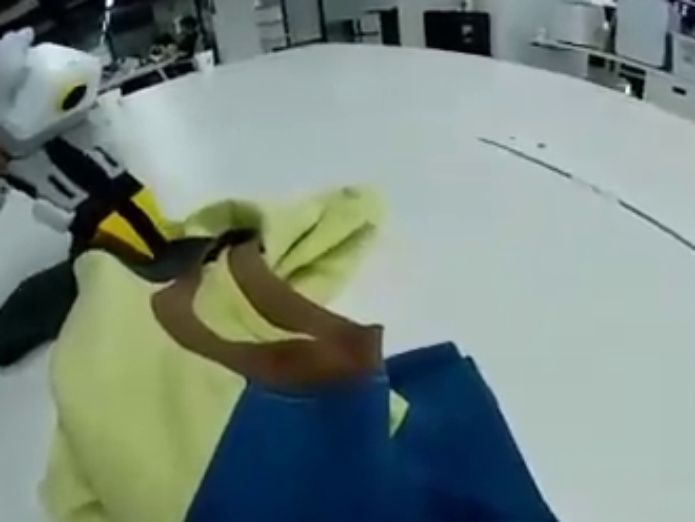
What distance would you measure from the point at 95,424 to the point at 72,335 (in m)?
0.050

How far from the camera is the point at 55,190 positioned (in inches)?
10.05

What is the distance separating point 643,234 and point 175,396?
0.319m

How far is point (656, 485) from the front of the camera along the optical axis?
0.125m

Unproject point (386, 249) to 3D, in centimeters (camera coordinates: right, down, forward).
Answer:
(2.4, -0.8, 27.7)

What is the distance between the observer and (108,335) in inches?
6.48

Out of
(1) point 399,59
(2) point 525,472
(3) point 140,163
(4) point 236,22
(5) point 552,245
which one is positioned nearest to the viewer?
(2) point 525,472

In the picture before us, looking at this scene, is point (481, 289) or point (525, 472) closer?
point (525, 472)

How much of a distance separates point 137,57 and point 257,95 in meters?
5.281

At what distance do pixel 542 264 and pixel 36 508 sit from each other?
301mm

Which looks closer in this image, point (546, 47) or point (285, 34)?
point (546, 47)

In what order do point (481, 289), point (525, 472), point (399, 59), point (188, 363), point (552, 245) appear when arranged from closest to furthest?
point (525, 472)
point (188, 363)
point (481, 289)
point (552, 245)
point (399, 59)

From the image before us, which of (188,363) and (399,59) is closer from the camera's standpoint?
(188,363)

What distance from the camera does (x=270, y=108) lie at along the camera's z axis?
67.9 centimetres

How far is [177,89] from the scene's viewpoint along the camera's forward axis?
1.195 meters

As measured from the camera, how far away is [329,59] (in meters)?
1.143

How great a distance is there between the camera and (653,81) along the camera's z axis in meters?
1.687

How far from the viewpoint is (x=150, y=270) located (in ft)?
0.900

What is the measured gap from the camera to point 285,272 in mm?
246

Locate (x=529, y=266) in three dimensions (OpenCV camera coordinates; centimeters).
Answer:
(10.7, -0.1, 25.0)

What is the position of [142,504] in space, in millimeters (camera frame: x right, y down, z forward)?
(-65, 72, 113)

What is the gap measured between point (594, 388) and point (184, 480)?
171mm

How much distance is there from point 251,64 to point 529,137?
3.910ft
